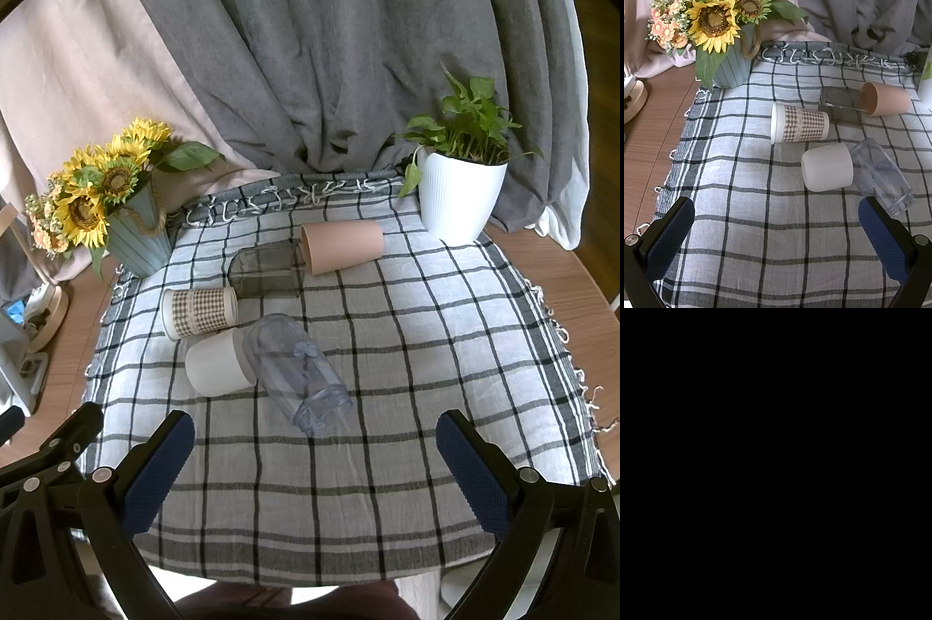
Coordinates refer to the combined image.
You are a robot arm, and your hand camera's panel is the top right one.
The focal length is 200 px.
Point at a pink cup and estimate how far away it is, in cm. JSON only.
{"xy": [887, 98], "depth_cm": 35.0}
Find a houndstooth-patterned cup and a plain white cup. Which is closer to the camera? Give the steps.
Houndstooth-patterned cup: at (800, 123), depth: about 31.6 cm
Plain white cup: at (826, 167), depth: about 26.4 cm
Depths: 26.4 < 31.6
Closer: plain white cup
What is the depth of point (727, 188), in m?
0.307
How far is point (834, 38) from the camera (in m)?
0.513
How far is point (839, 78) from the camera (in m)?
0.478
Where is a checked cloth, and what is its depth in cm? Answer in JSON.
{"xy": [766, 239], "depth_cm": 25.8}
